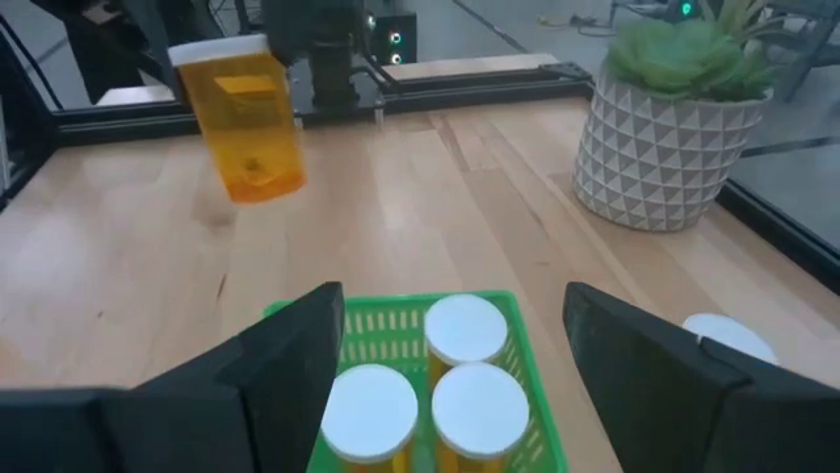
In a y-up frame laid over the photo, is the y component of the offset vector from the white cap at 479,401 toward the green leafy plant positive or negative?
positive
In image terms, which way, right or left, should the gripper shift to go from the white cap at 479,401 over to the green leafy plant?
right
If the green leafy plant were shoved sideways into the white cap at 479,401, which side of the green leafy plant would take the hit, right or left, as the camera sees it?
left
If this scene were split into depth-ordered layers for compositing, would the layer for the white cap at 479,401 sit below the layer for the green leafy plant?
no
